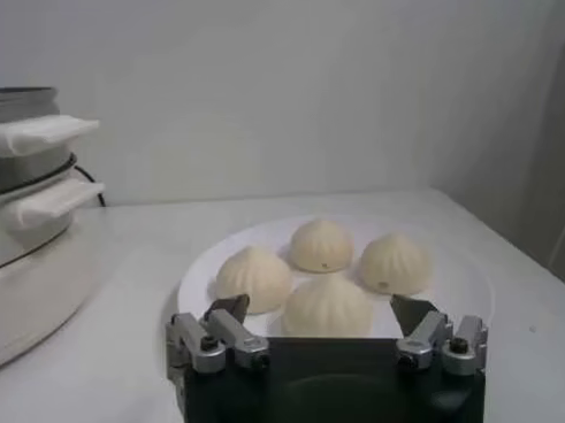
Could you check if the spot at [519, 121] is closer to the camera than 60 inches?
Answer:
Yes.
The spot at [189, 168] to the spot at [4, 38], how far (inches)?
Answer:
Roughly 13.5 inches.
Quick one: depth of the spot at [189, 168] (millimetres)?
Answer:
Close to 695 millimetres.
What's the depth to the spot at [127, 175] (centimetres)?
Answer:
69.7 centimetres, roughly.
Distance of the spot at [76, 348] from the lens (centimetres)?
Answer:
Maybe 35.7 centimetres.
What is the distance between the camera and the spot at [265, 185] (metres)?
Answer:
About 0.711 metres from the camera.
